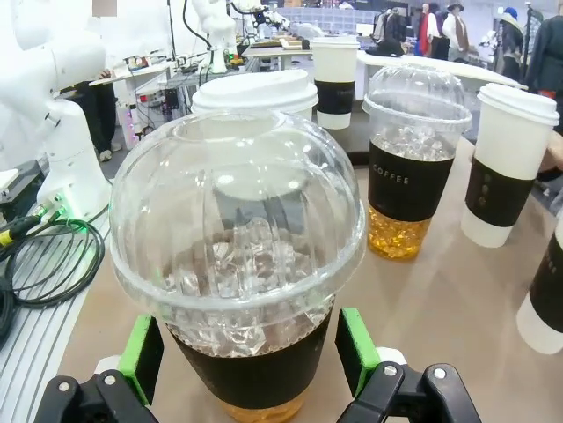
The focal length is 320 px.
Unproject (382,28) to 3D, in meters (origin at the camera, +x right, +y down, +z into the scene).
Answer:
(1.916, -3.644, 5.130)

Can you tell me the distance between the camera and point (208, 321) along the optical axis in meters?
0.077

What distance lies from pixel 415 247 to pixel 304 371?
19.8cm

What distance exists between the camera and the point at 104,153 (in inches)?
109.40

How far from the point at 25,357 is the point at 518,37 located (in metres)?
4.653

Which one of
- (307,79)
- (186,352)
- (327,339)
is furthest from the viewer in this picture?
(327,339)

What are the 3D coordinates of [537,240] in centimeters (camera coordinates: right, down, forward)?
(31.4, 2.5, 30.2)

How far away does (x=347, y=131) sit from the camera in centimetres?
57.7

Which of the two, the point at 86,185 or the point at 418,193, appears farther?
the point at 86,185

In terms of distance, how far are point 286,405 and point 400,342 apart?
0.114m

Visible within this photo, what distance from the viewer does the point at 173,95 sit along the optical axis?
2.105 metres

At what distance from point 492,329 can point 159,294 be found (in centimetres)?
26.2

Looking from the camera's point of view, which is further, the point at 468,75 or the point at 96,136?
the point at 96,136

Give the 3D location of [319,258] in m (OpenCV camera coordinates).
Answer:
(0.010, 0.010, 0.085)

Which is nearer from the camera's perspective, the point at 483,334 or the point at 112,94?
the point at 483,334

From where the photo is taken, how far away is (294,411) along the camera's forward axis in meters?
0.165

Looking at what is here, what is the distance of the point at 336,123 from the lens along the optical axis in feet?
1.881

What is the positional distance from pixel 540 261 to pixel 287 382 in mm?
327

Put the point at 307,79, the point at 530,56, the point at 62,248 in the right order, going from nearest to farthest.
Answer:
the point at 307,79
the point at 62,248
the point at 530,56

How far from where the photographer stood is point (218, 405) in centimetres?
18.5

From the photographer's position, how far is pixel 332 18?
4979 millimetres

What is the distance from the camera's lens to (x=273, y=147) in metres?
0.088

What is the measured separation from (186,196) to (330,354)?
0.591 ft
